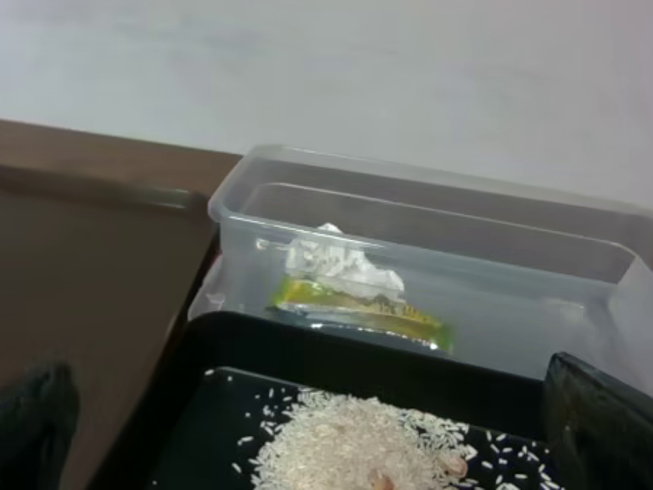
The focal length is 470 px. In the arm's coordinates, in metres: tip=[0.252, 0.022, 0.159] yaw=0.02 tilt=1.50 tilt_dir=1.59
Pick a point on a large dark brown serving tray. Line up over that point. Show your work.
Large dark brown serving tray: at (15, 269)
Spot straight below the gripper: below the picture
Offset right in the picture ≈ -0.219 m
Offset up in the picture ≈ 0.246 m
Picture right, in the arm's axes = (cos(yaw), sin(yaw)) = (cos(0.02), sin(0.02)) = (1.000, 0.020)
Picture up, in the arm's axes = (-sin(yaw), cos(yaw)) = (-0.020, 1.000)
Move = offset right × picture right + offset up × picture up = -0.219 × (1.000, 0.020) + 0.246 × (-0.020, 1.000) = (-0.224, 0.242) m
Target = tip + move = (0.252, 0.022) + (-0.224, 0.242) = (0.028, 0.264) m
Distance to move = √((-0.224)² + 0.242²) = 0.330 m
Already lined up (within 0.02 m)? 0.330 ≥ 0.02, so no
